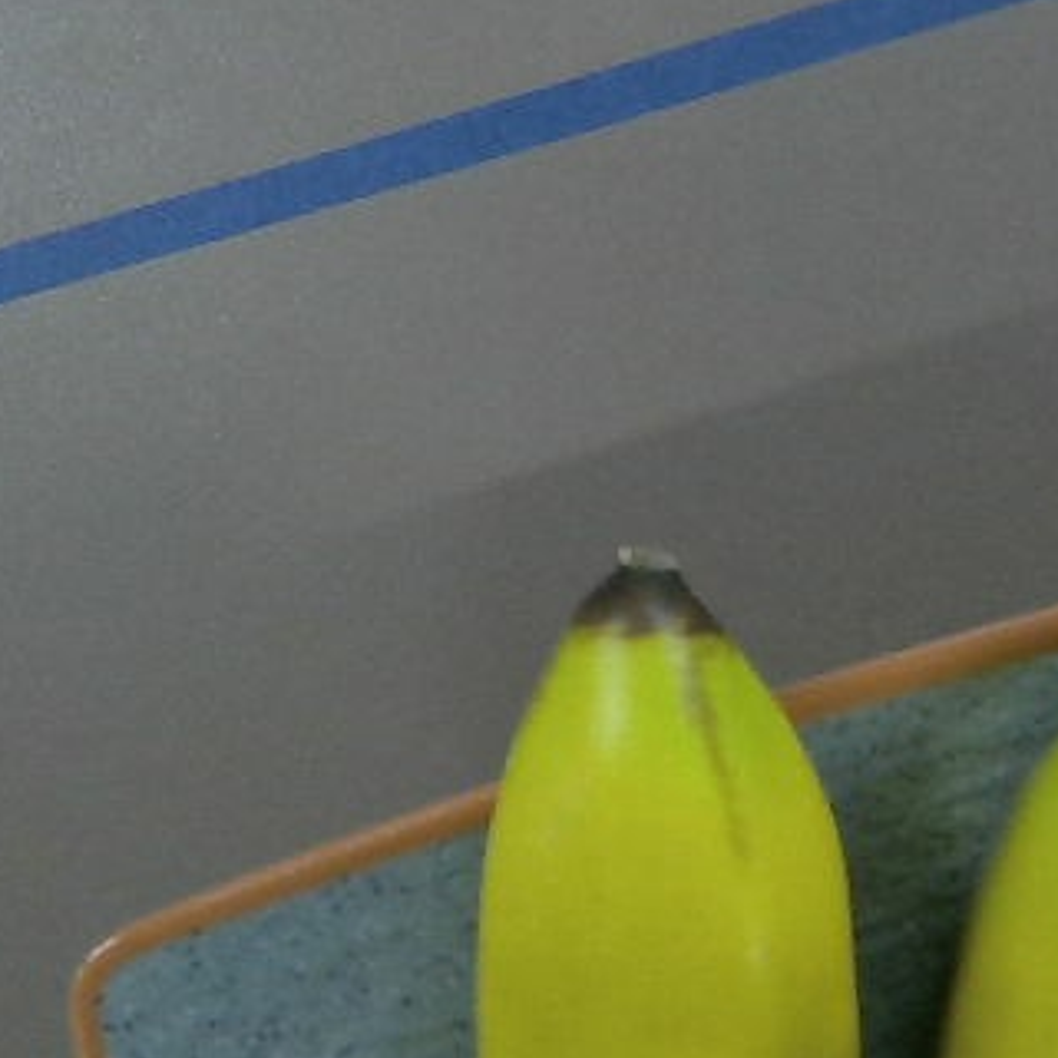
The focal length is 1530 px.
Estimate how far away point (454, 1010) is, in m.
0.18
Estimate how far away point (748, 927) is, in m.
0.14
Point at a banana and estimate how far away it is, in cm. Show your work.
Location: (662, 907)
Edge pixels: (490, 834), (838, 834)
Apparent size = 838 − 490 = 348 px
Actual size ≈ 3.5 cm
Distance from the camera = focal length × actual size / apparent size = 1530 × 3.5 / 348 = 15.4 cm
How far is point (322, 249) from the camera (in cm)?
26.5
